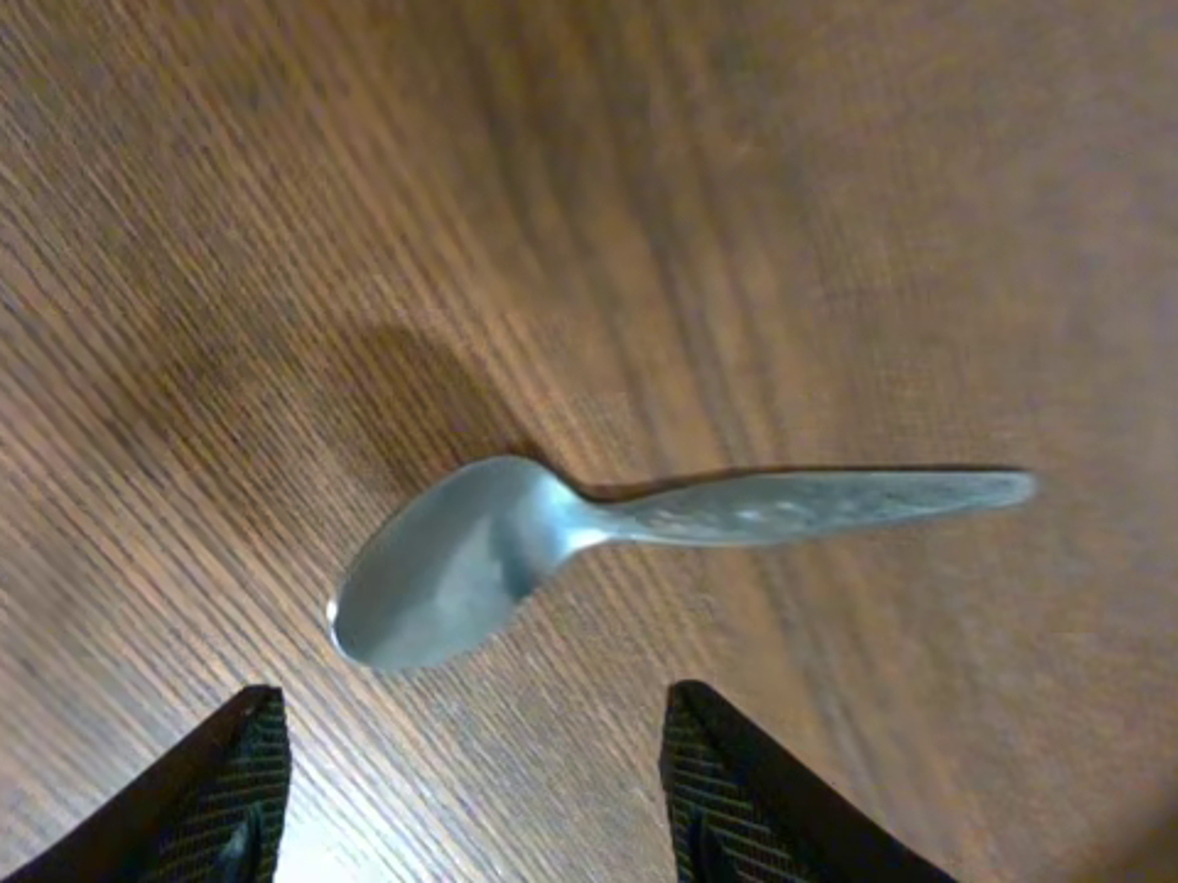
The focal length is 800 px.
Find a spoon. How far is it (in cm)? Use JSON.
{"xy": [496, 526], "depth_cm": 12.0}
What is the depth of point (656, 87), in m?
0.11
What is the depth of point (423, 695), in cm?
12.4
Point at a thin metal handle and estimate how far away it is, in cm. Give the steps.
Location: (759, 511)
Opposite edges: (817, 471), (823, 533)
Apparent span = √((823 - 817)² + (533 - 471)²) = 62 px
Physical span ≈ 1.1 cm
Distance = focal length × physical span / apparent span = 800 × 1.1 / 62 = 14.2 cm
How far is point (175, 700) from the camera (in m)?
0.11
